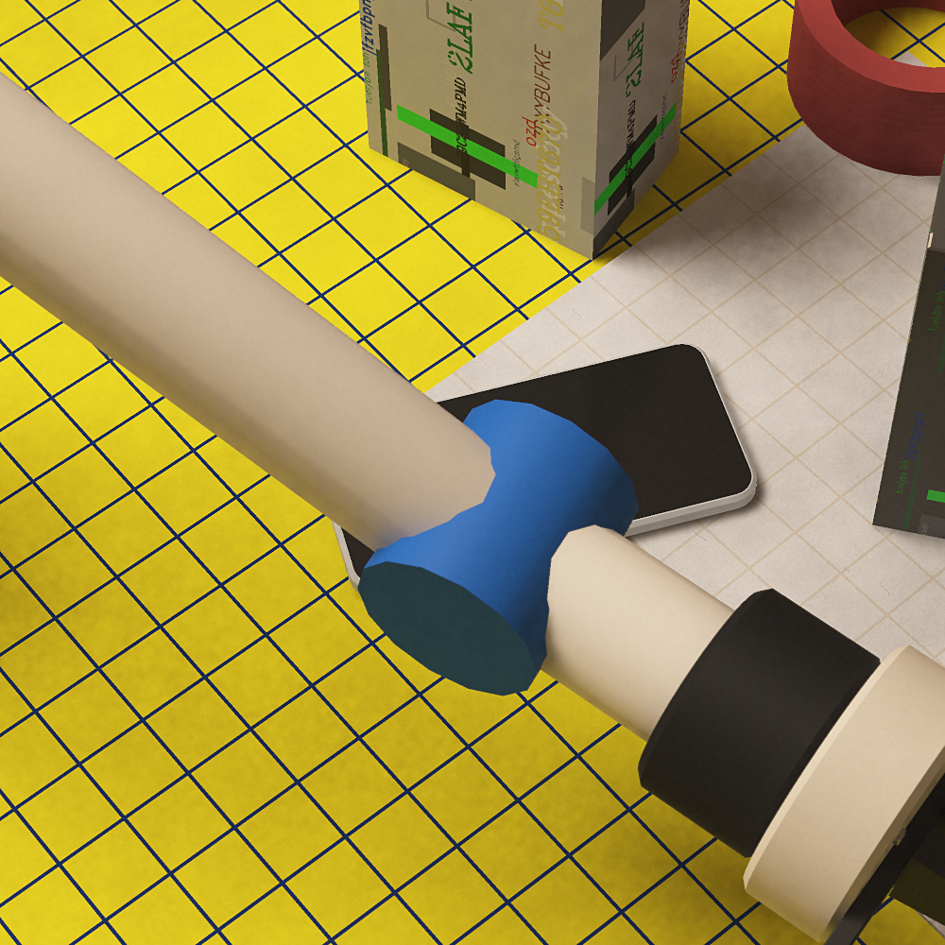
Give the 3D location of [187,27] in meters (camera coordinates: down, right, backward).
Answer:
(-0.180, -0.115, -1.107)

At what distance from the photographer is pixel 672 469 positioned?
97.2cm

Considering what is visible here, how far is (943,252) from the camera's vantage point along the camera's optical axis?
0.84 m

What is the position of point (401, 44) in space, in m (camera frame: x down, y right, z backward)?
(-0.157, -0.026, -1.005)

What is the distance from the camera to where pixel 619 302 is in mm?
1023

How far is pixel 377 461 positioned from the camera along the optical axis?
75.8 cm

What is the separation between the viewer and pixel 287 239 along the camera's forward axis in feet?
3.43

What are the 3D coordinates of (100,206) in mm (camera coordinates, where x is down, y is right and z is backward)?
(-71, -100, -733)

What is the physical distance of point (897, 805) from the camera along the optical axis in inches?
28.36

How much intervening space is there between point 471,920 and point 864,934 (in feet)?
0.42

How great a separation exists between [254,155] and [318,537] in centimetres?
17.9

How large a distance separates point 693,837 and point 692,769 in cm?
16.2

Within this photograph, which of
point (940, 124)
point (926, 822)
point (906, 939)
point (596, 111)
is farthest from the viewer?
point (940, 124)

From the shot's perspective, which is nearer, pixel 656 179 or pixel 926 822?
pixel 926 822

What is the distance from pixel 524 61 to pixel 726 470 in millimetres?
162

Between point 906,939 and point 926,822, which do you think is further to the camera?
point 906,939

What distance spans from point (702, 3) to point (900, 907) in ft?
1.32

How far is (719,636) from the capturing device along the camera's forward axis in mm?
748

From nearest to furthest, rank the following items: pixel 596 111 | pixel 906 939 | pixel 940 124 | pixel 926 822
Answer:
pixel 926 822
pixel 906 939
pixel 596 111
pixel 940 124

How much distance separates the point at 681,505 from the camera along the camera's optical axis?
96.3cm

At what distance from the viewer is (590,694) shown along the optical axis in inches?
30.37

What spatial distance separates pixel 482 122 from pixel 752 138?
12.1cm

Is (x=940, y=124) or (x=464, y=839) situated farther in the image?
(x=940, y=124)
